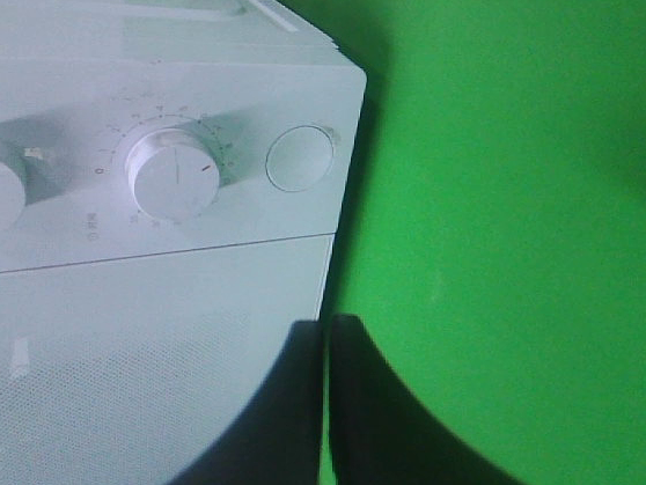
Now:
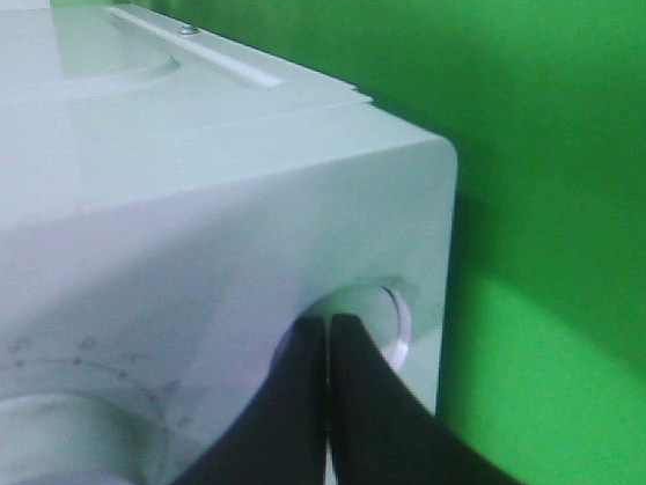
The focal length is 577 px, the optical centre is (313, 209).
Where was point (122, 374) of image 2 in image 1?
[212, 133]
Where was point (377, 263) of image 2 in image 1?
[323, 118]
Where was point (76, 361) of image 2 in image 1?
[199, 122]
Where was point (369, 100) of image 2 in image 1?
[337, 47]
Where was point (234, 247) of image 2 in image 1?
[264, 93]
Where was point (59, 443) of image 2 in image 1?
[193, 144]
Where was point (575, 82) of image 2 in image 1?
[420, 54]
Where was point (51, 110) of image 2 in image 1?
[189, 24]
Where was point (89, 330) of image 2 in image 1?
[205, 111]
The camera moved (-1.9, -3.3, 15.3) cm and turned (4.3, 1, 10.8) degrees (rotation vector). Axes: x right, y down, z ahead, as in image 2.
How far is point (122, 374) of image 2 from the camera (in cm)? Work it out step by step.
Same point in image 1: (212, 133)
Lens distortion: small
With the camera's turn undone = (212, 133) rotated by (-4.3, -1, -10.8) degrees = (194, 197)
Parallax in y = 197 − 374 = -177 px
Pixels from centre = 197 − 209 = -12 px
Depth = (focal length × move down − pixels from centre × move ahead) / parallax = (577 × (-3.3) − (-12) × 15.3) / (-177) = (-1904.1 − (-183.6)) / (-177) = -1720.5 / (-177) = 9.7 cm
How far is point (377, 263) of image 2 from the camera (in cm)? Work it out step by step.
Same point in image 1: (323, 118)
Lens distortion: small
With the camera's turn undone = (323, 118) rotated by (-4.3, -1, -10.8) degrees = (300, 162)
Parallax in y = 162 − 263 = -101 px
Pixels from centre = 162 − 209 = -47 px
Depth = (focal length × move down − pixels from centre × move ahead) / parallax = (577 × (-3.3) − (-47) × 15.3) / (-101) = (-1904.1 − (-719.1)) / (-101) = -1185 / (-101) = 11.7 cm
